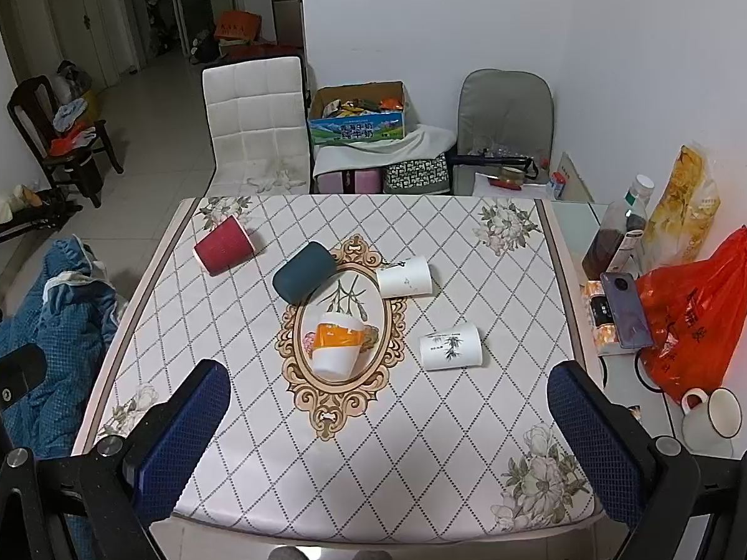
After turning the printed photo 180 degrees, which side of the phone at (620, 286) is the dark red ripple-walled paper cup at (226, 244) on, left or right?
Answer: Right
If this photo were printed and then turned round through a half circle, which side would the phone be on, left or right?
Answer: Left
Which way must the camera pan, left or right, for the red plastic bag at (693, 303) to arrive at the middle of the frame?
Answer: Right
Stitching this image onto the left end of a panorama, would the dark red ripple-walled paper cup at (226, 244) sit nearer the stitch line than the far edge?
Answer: No
